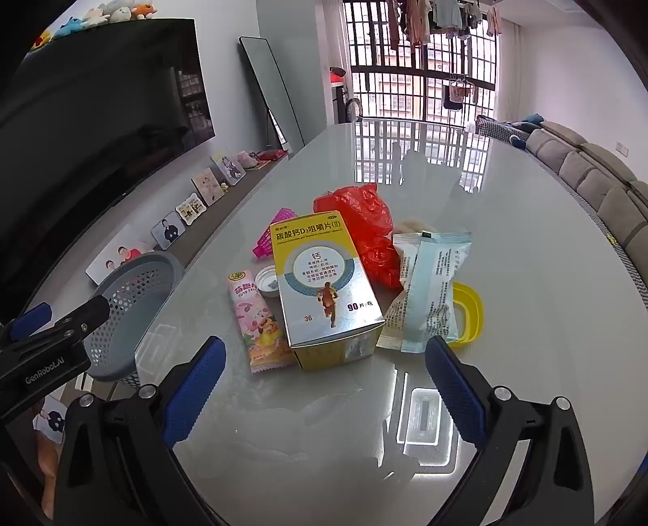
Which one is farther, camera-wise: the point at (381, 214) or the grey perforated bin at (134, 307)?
The grey perforated bin at (134, 307)
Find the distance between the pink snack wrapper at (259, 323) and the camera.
Roughly 22.0 centimetres
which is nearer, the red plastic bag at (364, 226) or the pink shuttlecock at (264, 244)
The red plastic bag
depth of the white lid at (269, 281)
Roughly 27.9 centimetres
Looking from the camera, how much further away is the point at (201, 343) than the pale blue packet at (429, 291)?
Roughly 5.0 centimetres
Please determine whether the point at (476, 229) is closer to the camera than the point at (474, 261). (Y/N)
N
